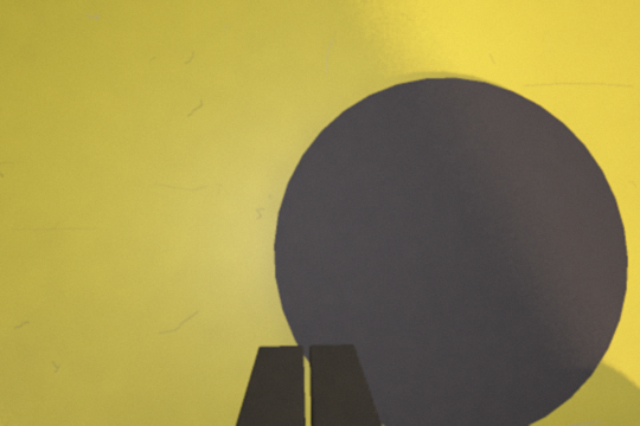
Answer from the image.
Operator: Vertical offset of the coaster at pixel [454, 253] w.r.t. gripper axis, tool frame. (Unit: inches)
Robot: up: 0.8 inches
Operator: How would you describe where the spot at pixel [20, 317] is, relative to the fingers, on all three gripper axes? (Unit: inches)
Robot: left: 3.0 inches; up: 0.2 inches; forward: 1.0 inches
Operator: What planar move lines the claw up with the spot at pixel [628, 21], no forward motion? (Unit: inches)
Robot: right: 3.9 inches; up: 3.4 inches
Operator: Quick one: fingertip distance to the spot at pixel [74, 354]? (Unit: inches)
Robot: 2.6 inches
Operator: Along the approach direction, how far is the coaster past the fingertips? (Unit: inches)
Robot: 1.3 inches
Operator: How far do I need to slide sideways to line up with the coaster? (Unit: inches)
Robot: right: 1.6 inches
